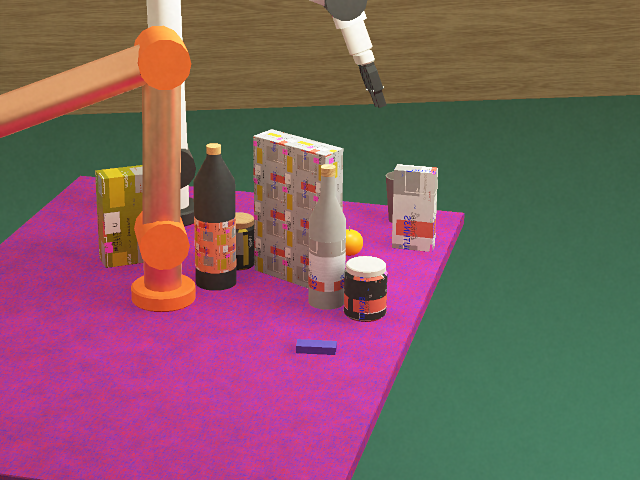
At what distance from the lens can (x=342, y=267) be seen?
3.144 metres

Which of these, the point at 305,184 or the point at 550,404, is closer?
the point at 305,184

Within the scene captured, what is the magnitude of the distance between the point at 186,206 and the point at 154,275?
48.8 cm

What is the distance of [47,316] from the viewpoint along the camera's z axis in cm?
311.8

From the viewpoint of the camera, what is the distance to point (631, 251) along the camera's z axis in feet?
17.551

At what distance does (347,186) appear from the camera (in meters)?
5.933

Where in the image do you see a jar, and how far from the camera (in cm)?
(365, 289), 307.3 cm

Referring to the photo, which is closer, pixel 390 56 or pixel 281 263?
pixel 281 263

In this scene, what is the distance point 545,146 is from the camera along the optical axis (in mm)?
6403

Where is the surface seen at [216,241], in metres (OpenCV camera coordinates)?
(-0.218, 0.003, 3.202)

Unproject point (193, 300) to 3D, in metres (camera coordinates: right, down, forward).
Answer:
(-0.264, 0.126, 3.181)

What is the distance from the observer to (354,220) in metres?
3.629

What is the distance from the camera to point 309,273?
3160 millimetres

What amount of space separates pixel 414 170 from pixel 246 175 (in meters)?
2.693

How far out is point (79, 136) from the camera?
646.9cm

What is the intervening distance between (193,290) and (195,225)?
14.2cm

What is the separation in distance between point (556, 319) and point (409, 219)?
1.524 meters

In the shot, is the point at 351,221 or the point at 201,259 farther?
the point at 351,221
